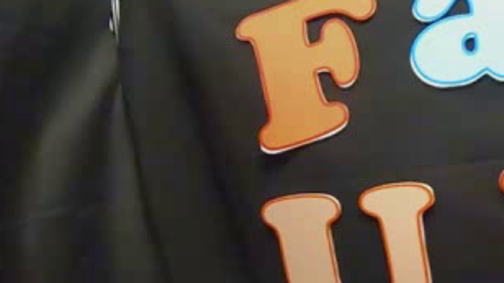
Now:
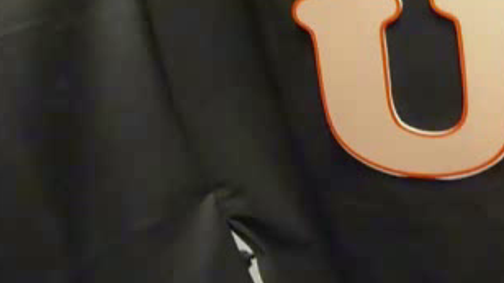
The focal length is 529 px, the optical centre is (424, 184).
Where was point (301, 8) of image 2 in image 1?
[267, 212]
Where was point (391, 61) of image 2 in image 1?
[336, 251]
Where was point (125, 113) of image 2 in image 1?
out of view
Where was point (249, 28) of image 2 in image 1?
[226, 222]
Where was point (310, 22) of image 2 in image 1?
[274, 222]
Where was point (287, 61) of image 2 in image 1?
[258, 249]
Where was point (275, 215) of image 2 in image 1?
out of view
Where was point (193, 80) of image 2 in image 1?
[185, 262]
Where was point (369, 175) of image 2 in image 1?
out of view
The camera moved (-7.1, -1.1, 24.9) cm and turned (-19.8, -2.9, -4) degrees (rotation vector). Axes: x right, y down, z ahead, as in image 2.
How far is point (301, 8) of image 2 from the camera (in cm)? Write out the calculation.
Match in image 1: (267, 212)
Lens distortion: too large to triangulate
Estimated depth ≈ 74.9 cm
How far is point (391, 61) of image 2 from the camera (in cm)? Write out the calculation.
Match in image 1: (336, 251)
Lens distortion: too large to triangulate
Estimated depth ≈ 75.1 cm
